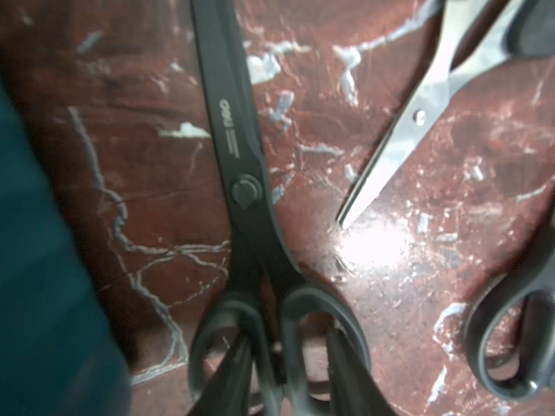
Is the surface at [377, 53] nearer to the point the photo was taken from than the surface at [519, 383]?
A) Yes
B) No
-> A) Yes
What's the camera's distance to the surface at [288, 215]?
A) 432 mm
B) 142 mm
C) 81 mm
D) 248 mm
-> C) 81 mm
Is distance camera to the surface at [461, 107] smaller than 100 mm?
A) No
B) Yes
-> B) Yes
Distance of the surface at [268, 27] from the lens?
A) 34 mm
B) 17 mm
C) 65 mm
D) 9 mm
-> C) 65 mm
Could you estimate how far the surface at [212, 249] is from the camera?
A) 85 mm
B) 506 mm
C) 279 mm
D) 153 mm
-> A) 85 mm
